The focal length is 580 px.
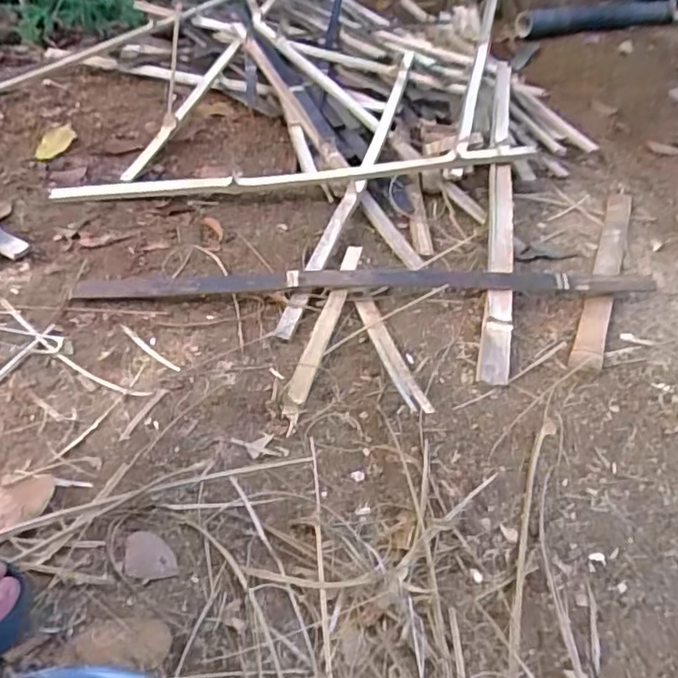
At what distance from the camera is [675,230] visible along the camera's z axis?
3.580 feet

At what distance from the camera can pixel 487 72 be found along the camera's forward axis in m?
1.31

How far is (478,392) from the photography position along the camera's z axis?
78.4 centimetres

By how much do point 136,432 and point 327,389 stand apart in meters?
0.24

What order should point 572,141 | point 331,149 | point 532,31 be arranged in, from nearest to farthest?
1. point 331,149
2. point 572,141
3. point 532,31

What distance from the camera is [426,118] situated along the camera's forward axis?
1270 mm

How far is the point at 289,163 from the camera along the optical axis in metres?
1.13

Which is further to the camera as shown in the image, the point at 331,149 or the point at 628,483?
the point at 331,149

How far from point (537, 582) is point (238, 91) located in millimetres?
1174

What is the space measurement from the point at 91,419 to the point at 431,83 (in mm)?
1002

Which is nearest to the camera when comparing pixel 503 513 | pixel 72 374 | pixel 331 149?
pixel 503 513

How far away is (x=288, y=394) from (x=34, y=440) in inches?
12.00

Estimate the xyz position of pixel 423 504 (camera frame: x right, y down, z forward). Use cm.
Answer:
(9.6, 18.8, 65.9)

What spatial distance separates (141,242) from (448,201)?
21.96 inches

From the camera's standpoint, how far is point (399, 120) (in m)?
1.18

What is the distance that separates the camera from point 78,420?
70.2cm

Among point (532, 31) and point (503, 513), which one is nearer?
point (503, 513)

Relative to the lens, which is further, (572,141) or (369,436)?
(572,141)

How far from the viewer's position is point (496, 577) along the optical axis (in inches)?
24.17

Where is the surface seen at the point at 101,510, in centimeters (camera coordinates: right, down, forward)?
(-24.5, 17.7, 59.6)

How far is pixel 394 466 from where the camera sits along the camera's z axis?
0.70m

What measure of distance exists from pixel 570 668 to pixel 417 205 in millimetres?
768

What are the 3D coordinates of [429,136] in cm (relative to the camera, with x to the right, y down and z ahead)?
(18.4, -41.2, 118.5)
